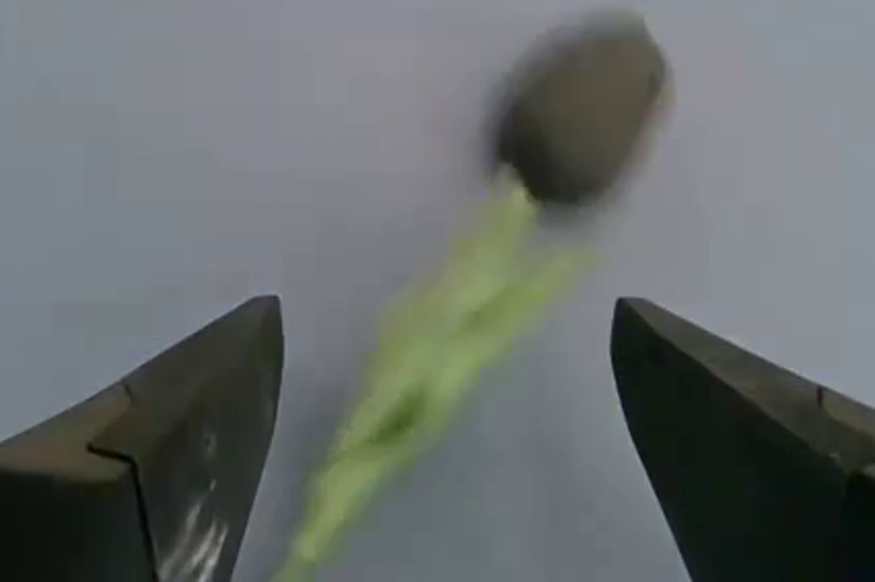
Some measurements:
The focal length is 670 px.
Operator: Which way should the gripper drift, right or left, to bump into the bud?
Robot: right
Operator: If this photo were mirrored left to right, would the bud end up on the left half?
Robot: yes
